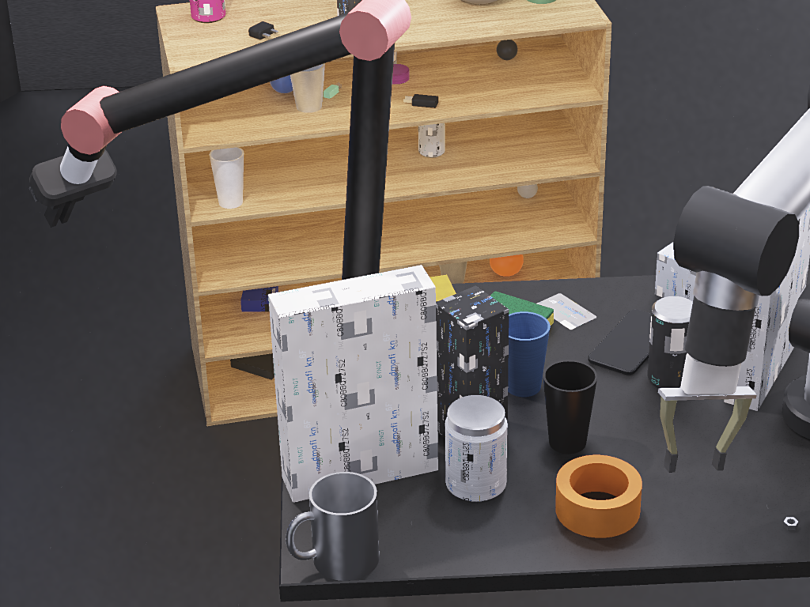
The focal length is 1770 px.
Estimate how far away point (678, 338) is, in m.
2.466
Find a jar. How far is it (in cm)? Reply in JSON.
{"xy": [475, 448], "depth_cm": 226.7}
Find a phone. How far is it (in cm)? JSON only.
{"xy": [625, 344], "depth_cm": 260.3}
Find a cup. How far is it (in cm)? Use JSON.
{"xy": [569, 404], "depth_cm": 234.6}
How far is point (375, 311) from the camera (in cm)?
220.7
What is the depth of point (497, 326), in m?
2.319
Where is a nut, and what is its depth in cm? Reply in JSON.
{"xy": [790, 523], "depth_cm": 227.3}
